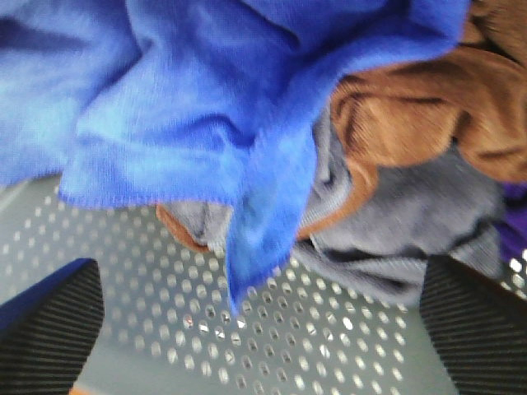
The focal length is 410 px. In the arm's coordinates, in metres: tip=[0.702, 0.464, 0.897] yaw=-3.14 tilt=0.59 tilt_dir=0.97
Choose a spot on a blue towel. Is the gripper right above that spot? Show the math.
Blue towel: at (161, 100)
Where the gripper would land: (348, 78)
Offset right in the image ≈ -0.070 m
Offset up in the image ≈ 0.002 m
Image right, in the arm's axes = (cos(yaw), sin(yaw)) = (cos(-3.14), sin(-3.14)) = (-1.000, -0.002)
Image up, in the arm's axes = (-sin(yaw), cos(yaw)) = (0.002, -1.000)
Move = offset right · image right + offset up · image up = -0.070 · (-1.000, -0.002) + 0.002 · (0.002, -1.000) = (0.070, -0.002) m
Target = tip + move = (0.702, 0.464) + (0.070, -0.002) = (0.772, 0.462) m
Distance to move = √(0.070² + (-0.002)²) = 0.070 m
Lined up (within 0.02 m)? 0.070 ≥ 0.02, so no
